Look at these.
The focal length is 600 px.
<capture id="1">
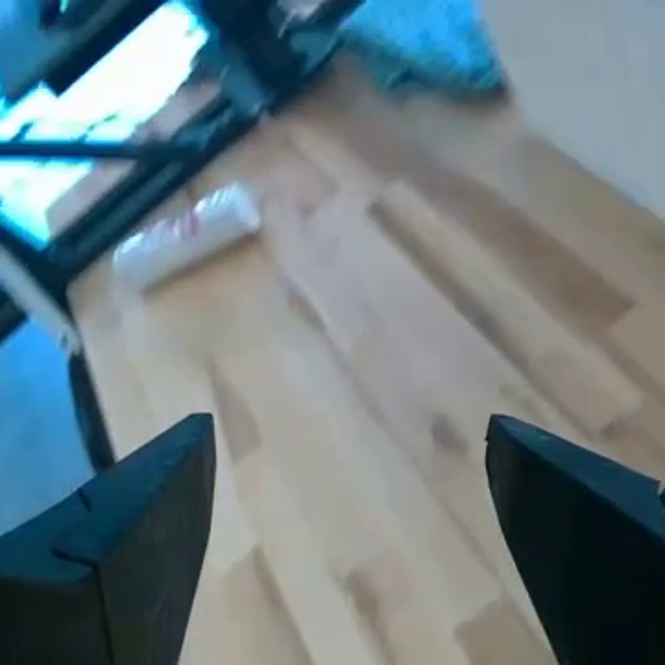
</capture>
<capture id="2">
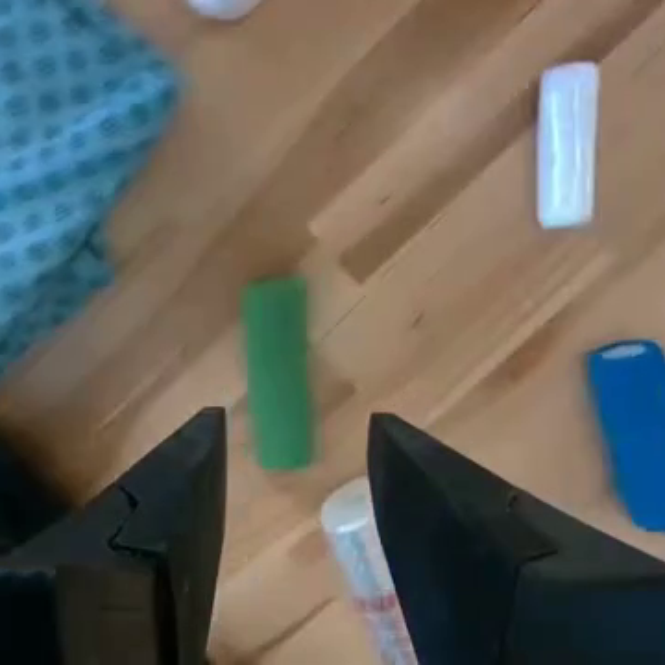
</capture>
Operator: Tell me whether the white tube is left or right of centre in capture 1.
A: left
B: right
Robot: A: left
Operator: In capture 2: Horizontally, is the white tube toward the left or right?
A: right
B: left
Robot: A: right
